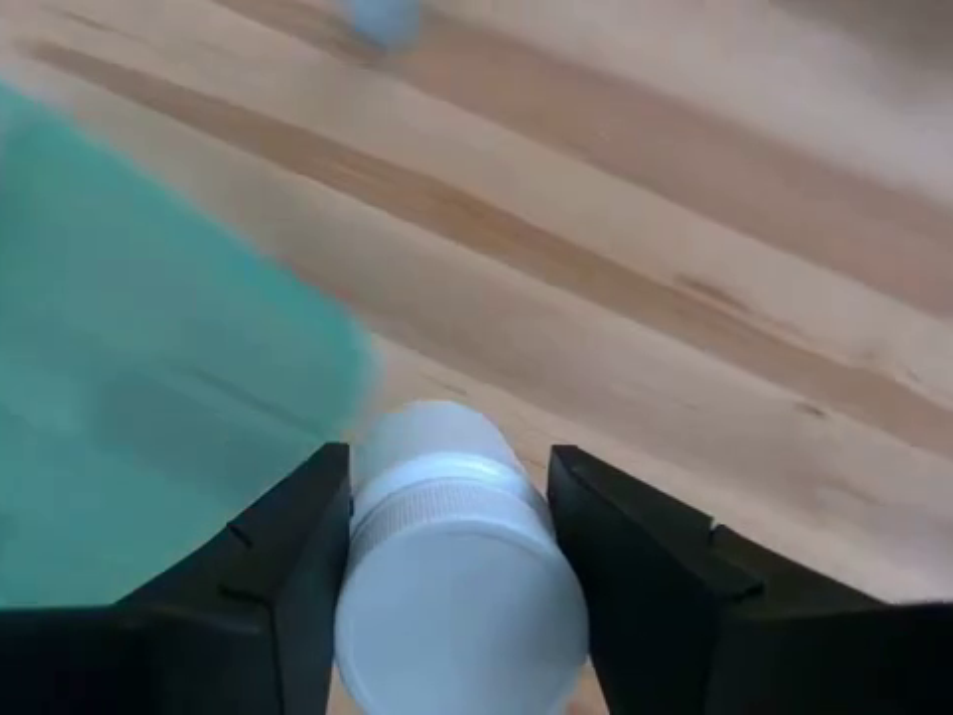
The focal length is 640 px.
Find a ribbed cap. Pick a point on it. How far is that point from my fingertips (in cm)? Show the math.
Where the fingertips would meet: pixel (460, 467), depth ≈ 10.9 cm
Ribbed cap: pixel (437, 515), depth ≈ 8.1 cm
Ahead = object depth - fingertip depth = 8.1 - 10.9 = -2.8 cm
Right of the fingertips ≈ -0.5 cm
Down from the fingertips ≈ 0.1 cm
Straight-line distance = √(ahead² + right² + down²) = √((-2.8)² + (-0.5)² + 0.1²) = 2.8 cm
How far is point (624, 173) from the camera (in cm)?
22.9
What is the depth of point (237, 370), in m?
0.254
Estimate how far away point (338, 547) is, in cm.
8.8
